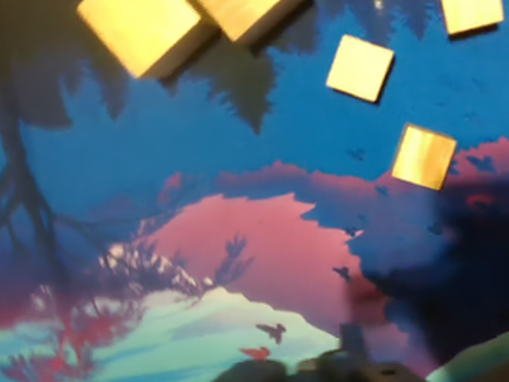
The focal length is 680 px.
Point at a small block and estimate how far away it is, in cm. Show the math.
Pixel: (364, 59)
Opposite edges: (350, 95), (369, 42)
Size in the image = sqrt((369 - 350)^2 + (95 - 42)^2) = 56 px
Real size ≈ 3.1 cm
Distance = focal length * real size / size in the image = 680 * 3.1 / 56 = 37.6 cm
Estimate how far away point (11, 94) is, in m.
0.436
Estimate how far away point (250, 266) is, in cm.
43.8
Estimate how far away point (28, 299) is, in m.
0.457
